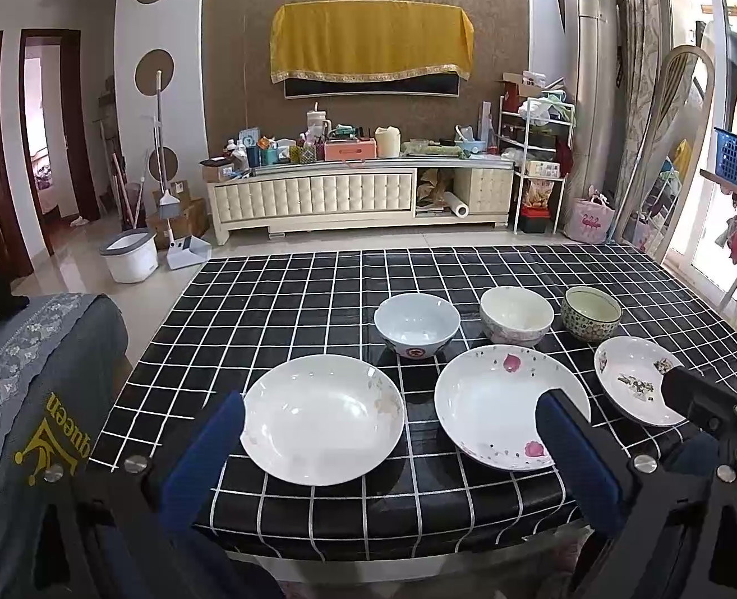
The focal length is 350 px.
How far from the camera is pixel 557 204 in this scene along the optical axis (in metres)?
1.734

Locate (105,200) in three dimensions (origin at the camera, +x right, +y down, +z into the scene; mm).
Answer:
(-2533, -908, 2473)

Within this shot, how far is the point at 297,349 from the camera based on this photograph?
455mm

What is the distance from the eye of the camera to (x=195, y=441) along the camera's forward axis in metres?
0.082

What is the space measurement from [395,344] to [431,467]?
14.7 centimetres

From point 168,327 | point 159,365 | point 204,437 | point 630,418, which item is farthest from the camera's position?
point 168,327

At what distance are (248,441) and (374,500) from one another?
0.131 m

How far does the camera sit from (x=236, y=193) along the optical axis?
5.278ft

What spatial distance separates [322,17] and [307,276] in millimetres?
1623

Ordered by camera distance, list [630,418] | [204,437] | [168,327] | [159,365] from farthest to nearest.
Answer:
1. [168,327]
2. [159,365]
3. [630,418]
4. [204,437]

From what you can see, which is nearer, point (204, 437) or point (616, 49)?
point (204, 437)

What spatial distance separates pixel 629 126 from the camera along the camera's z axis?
1.392 meters

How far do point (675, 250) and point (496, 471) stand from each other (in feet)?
6.524

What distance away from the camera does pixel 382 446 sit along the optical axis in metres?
0.308

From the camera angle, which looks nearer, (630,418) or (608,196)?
(630,418)

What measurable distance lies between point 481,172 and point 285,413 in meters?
1.693

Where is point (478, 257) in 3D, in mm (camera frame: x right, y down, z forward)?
(224, -84, 670)

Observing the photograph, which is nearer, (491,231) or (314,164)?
(314,164)

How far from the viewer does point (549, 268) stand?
24.71 inches

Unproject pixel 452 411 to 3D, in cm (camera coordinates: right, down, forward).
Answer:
(8.7, 11.9, 34.3)

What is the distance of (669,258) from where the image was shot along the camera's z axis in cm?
144.6

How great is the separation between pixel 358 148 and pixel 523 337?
55.65 inches

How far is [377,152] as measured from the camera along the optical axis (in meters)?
1.597
